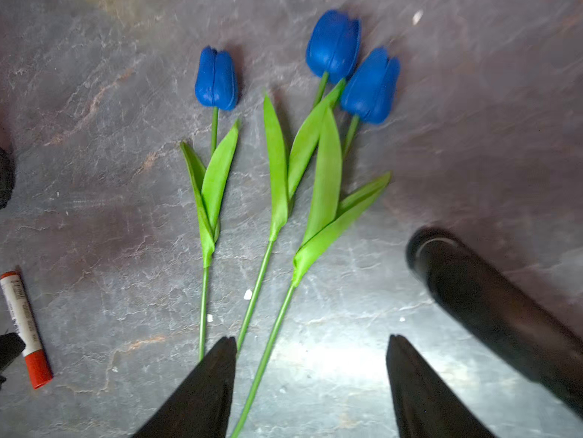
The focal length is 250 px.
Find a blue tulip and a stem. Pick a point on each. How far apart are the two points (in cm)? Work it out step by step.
Blue tulip: pixel (217, 85), depth ≈ 20.1 cm
Stem: pixel (291, 289), depth ≈ 19.9 cm
Gap across the image ≈ 16.3 cm
Depth gap = 20.1 - 19.9 = 0.2 cm
Total distance = sqrt(gap across the image^2 + depth gap^2) = sqrt(16.3^2 + 0.2^2) = 16.3 cm
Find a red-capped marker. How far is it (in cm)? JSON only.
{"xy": [11, 283], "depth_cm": 32.2}
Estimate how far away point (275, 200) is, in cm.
19.8
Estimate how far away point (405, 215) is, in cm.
18.0
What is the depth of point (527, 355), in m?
0.112
